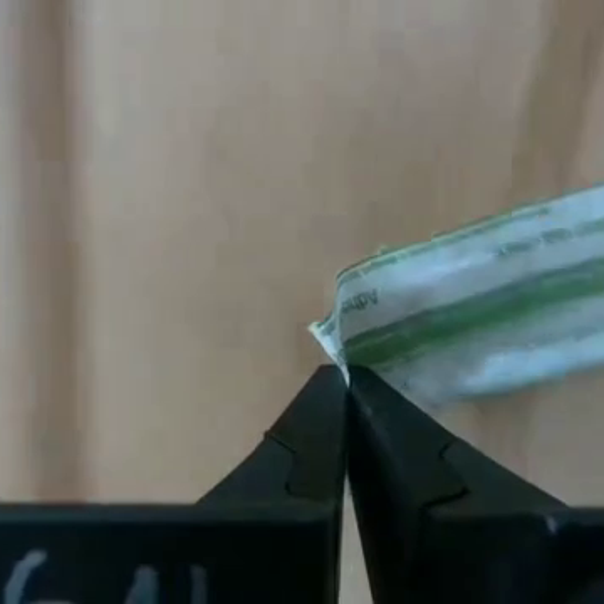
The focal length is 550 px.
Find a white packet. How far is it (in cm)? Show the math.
Location: (556, 291)
Opposite edges: (491, 218), (526, 382)
Span in pixels = sqrt((526 - 491)^2 + (382 - 218)^2) = 168 px
True span ≈ 3.3 cm
Depth = focal length * true span / span in pixels = 550 * 3.3 / 168 = 10.8 cm
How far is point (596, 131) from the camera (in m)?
0.10
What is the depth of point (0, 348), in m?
0.13
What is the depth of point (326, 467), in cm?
6.7
